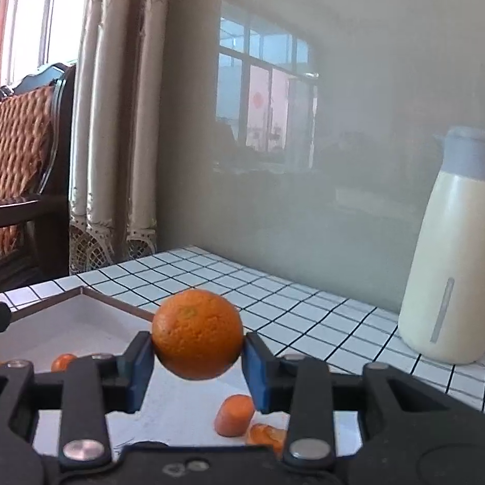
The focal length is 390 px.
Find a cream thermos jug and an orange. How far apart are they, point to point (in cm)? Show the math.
Cream thermos jug: pixel (464, 255), depth ≈ 35.0 cm
Orange: pixel (197, 335), depth ≈ 12.8 cm
Offset in the image plane ≈ 29.1 cm
Depth offset = 35.0 - 12.8 = 22.2 cm
Distance = sqrt(offset in the image plane^2 + depth offset^2) = sqrt(29.1^2 + 22.2^2) = 36.6 cm
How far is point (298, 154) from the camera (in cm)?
60.2
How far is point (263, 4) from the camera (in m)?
0.587
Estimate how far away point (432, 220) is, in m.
0.389
